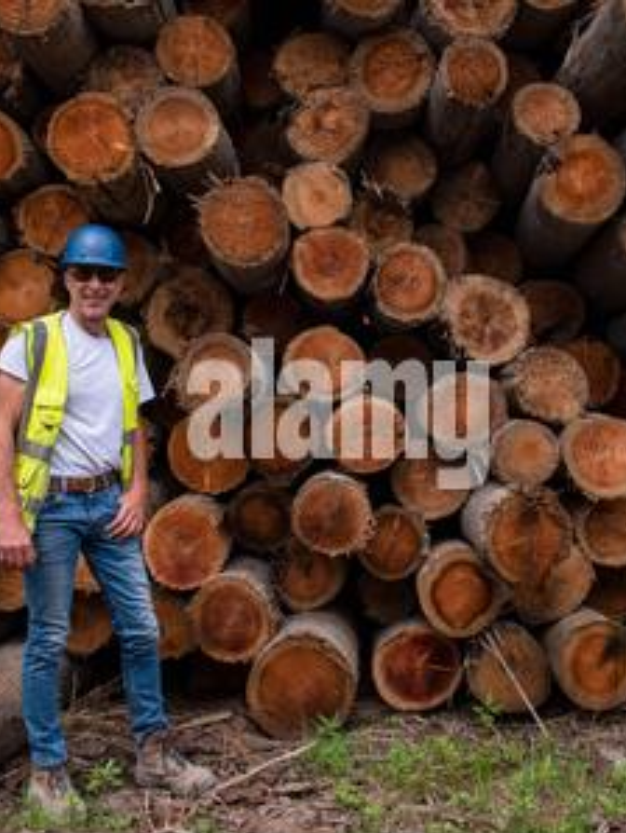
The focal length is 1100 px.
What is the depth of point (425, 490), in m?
4.90
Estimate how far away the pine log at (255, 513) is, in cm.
497.7
